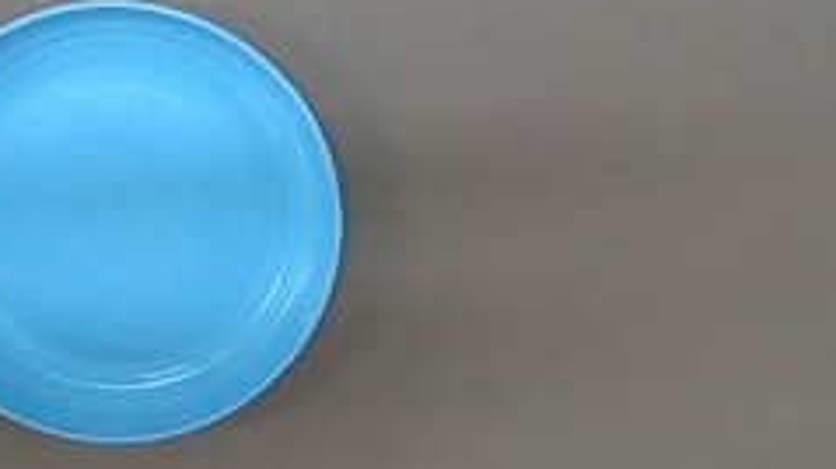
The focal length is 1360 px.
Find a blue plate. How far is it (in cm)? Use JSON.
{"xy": [117, 222], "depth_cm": 60.9}
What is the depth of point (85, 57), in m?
0.59
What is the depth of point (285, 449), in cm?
63.5
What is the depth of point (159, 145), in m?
0.60
